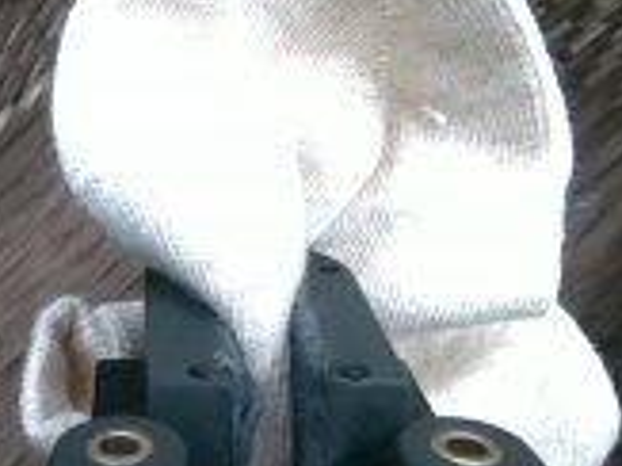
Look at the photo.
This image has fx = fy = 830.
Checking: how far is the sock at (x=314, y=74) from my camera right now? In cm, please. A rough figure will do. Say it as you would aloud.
eleven centimetres

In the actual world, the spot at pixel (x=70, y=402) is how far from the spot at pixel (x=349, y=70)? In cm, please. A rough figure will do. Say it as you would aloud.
eight centimetres

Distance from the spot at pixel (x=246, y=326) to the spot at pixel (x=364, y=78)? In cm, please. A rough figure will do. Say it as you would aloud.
four centimetres

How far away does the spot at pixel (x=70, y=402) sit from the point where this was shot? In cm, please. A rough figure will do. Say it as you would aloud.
fifteen centimetres

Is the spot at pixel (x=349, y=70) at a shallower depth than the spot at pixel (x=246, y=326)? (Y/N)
N

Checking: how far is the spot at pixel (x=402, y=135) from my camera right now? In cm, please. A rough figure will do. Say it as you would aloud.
twelve centimetres

